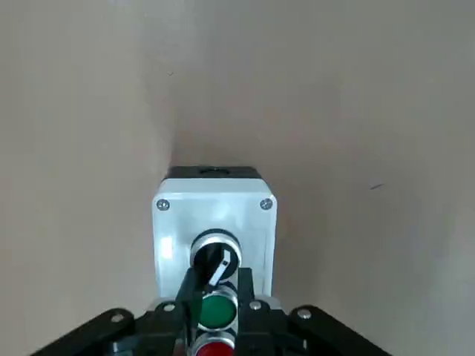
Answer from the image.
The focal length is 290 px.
How should I move — left/right, up/down — so the gripper aims at the black selector at column 217, row 260? (in centimeters) Return JSON. Use signs: + is right and up.
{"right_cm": -0.3, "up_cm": 1.2}
